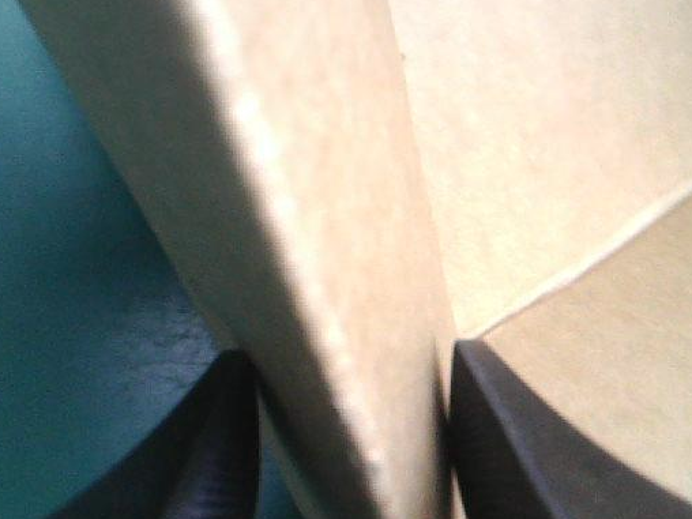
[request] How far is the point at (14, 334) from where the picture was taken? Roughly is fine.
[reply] It's about 8 in away.
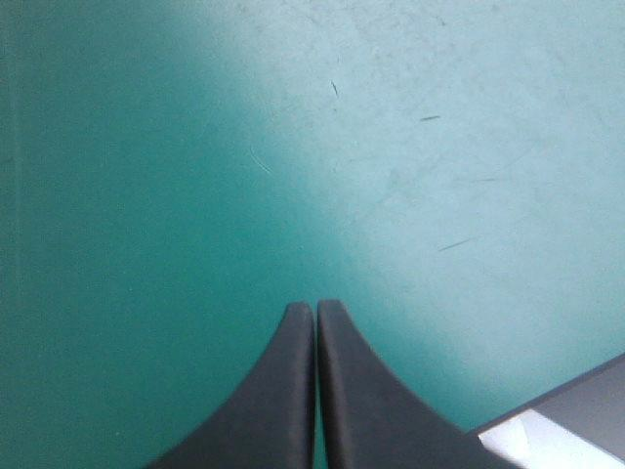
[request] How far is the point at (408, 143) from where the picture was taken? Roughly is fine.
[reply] It's about 9 in away.
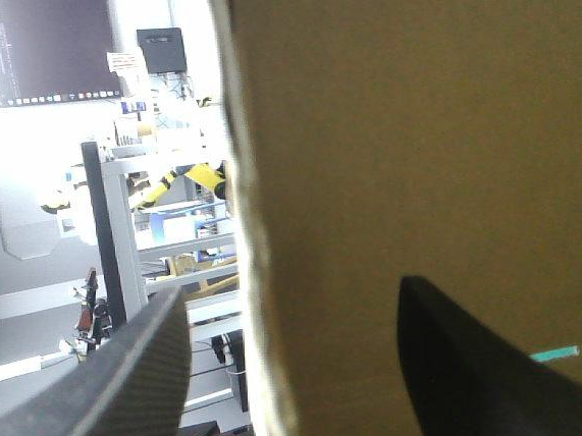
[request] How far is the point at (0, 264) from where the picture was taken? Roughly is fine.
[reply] It's about 182 in away.
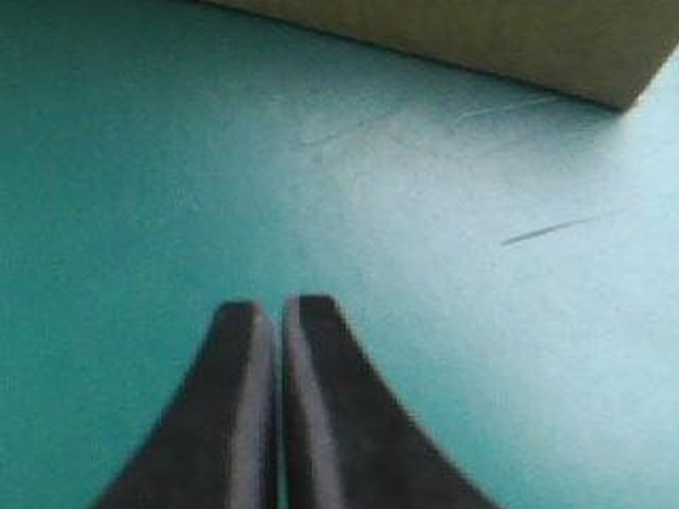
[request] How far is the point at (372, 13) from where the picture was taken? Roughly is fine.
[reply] It's about 8 in away.
